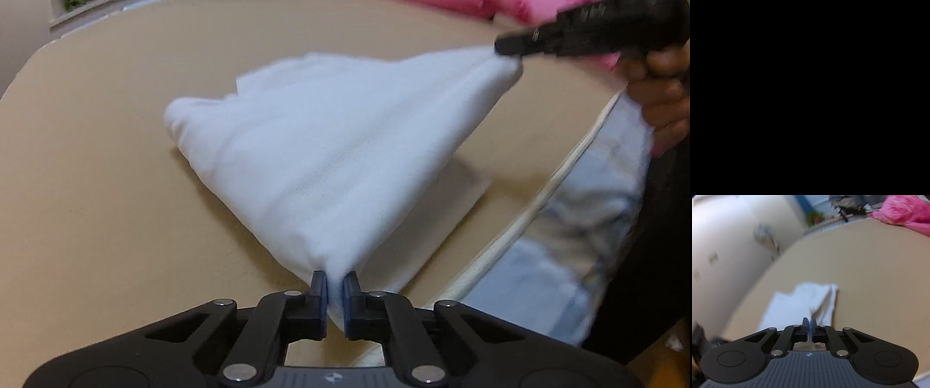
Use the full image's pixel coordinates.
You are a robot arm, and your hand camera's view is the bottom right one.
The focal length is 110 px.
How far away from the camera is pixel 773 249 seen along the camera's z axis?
2169mm

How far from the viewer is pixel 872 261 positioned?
42.4 centimetres

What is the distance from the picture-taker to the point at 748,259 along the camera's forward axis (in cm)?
171.0

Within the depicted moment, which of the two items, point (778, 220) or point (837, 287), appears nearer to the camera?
point (837, 287)

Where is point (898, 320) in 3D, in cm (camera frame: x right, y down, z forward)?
(21.7, 6.6, 20.9)

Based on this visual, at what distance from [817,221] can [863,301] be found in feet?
7.656

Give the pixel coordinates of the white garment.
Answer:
[799,304]

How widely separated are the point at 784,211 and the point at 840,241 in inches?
66.17

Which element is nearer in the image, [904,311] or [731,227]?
[904,311]

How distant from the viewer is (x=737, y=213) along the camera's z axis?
4.472 feet

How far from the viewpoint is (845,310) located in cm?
32.0

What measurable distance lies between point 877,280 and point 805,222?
7.659 ft

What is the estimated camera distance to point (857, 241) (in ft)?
2.116

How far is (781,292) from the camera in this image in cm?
57.7

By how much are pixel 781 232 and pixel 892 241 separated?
211.6 cm

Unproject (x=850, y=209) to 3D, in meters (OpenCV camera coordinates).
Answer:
(0.698, -1.522, 1.461)

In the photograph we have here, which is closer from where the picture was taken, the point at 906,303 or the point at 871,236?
the point at 906,303

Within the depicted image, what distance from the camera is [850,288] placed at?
14.69 inches
